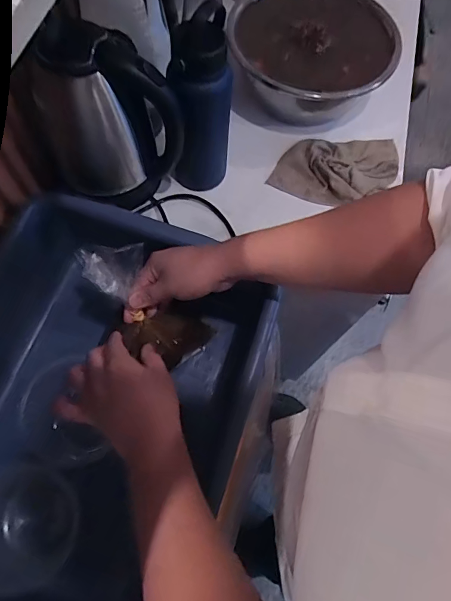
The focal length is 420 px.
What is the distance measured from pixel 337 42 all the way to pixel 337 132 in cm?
14.2

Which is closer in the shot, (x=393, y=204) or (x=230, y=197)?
(x=393, y=204)

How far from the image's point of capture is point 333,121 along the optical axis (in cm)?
74.6

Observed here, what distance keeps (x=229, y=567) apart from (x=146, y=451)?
137 millimetres

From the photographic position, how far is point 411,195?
377mm

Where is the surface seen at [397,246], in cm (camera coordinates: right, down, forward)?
(15.6, -4.9, 37.9)

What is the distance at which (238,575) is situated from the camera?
324 millimetres

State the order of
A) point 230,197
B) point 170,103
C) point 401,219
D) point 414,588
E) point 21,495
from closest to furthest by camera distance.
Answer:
point 414,588 < point 401,219 < point 170,103 < point 21,495 < point 230,197

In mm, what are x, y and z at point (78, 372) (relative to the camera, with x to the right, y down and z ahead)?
(-161, 79, 458)

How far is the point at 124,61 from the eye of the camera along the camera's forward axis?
476 mm

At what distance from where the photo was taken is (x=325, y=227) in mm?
416

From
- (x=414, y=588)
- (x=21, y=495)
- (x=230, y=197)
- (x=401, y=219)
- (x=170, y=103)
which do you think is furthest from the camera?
(x=230, y=197)

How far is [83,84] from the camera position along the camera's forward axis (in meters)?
0.503

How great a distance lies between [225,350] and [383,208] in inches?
13.63

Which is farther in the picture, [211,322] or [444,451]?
[211,322]

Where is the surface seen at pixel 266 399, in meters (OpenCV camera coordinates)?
(0.067, 0.160, 0.673)

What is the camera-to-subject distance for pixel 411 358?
22.1 cm

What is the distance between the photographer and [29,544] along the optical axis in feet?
1.811

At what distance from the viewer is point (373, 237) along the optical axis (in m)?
0.389

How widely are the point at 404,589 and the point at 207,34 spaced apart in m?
0.547

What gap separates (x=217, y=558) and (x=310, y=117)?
26.39 inches

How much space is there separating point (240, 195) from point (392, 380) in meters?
0.529

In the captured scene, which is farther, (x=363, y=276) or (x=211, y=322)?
(x=211, y=322)
